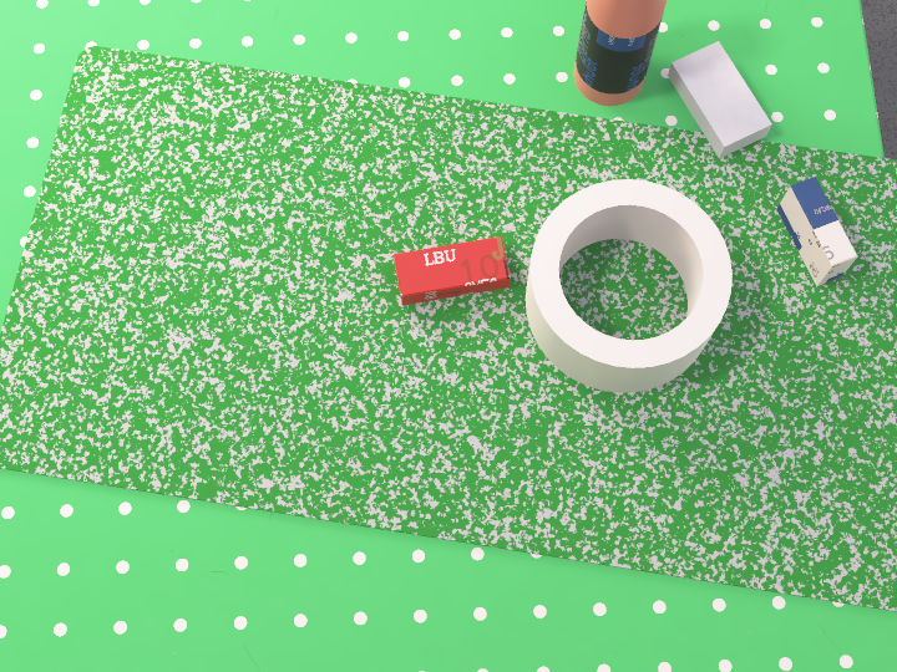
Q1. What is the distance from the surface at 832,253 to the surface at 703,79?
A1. 132mm.

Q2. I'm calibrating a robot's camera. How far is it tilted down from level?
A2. 72 degrees.

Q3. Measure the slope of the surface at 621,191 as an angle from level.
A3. 0 degrees.

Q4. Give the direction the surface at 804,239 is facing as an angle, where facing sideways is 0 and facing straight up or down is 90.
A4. 0 degrees.

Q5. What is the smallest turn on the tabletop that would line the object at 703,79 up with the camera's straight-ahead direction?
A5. 26 degrees.

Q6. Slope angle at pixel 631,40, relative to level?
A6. 90 degrees.

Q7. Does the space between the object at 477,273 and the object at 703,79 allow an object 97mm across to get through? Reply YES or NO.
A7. YES.

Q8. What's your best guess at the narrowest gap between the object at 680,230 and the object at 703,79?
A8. 54mm.

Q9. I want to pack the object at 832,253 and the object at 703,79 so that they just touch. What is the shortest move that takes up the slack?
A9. 43mm.

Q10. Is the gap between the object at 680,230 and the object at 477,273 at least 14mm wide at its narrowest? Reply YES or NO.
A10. NO.

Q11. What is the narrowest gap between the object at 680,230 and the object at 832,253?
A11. 53mm.

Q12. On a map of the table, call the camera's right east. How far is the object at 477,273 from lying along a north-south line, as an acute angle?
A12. 80 degrees.

